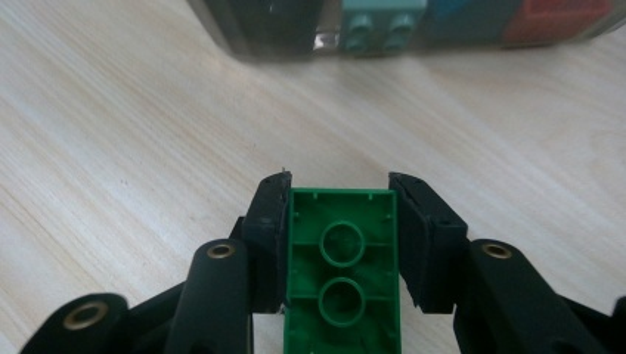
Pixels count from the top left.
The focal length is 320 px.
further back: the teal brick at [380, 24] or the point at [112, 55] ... point at [112, 55]
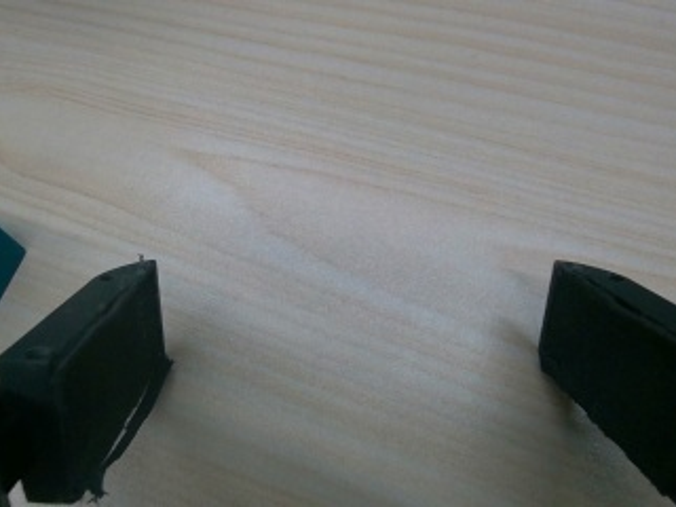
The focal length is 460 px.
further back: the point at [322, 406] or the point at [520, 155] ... point at [520, 155]
